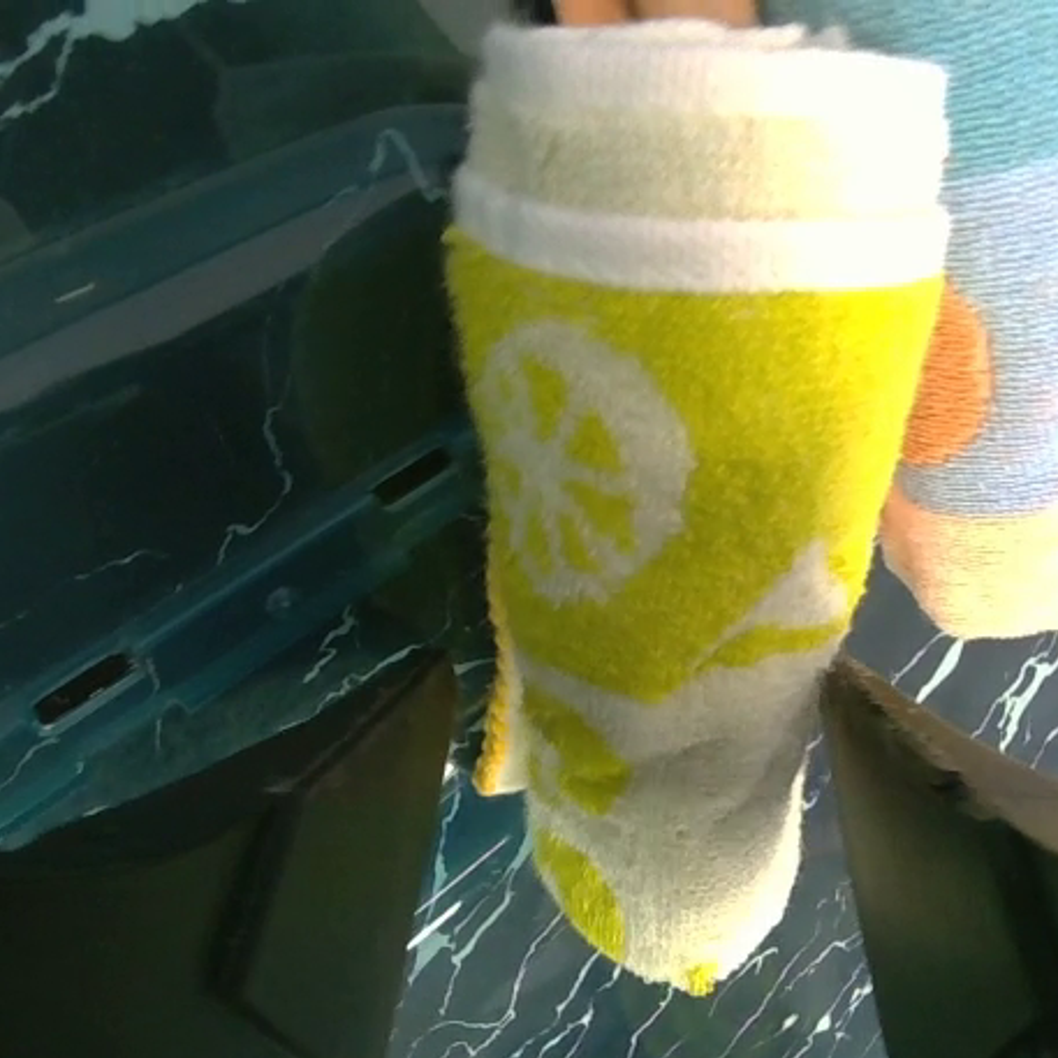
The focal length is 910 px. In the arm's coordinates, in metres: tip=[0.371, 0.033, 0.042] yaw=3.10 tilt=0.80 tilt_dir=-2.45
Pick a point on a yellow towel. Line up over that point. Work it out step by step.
Yellow towel: at (698, 278)
Spot straight below the gripper: (635, 681)
Error right in the picture: about -0.019 m (as if seen from straight overhead; perspective puts the point's pixel right of the landing spot)
Error up in the picture: about 0.066 m
Picture right, in the arm's axes = (cos(yaw), sin(yaw)) = (cos(3.10), sin(3.10)) = (-0.999, 0.042)
Picture up, in the arm's axes = (-sin(yaw), cos(yaw)) = (-0.042, -0.999)
Move = error right * picture right + error up * picture up = -0.019 * (-0.999, 0.042) + 0.066 * (-0.042, -0.999) = (0.016, -0.067) m
Target = tip + move = (0.371, 0.033) + (0.016, -0.067) = (0.387, -0.034) m
Length of the move = sqrt(0.016^2 + (-0.067)^2) = 0.069 m
Lined up before the move (within 0.02 m)? 0.069 >= 0.02, so no
